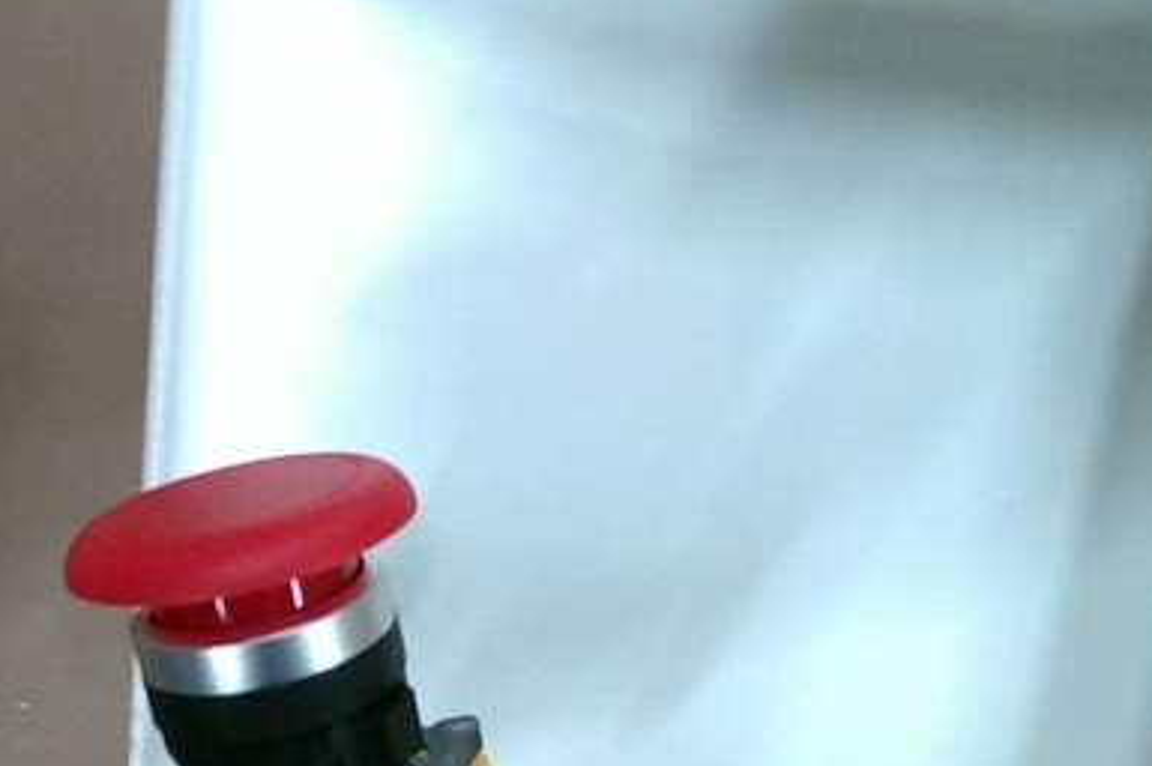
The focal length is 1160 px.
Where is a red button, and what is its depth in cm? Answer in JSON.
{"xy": [243, 540], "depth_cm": 12.6}
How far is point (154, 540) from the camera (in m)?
0.13
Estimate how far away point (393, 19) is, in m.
0.18
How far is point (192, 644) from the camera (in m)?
0.13
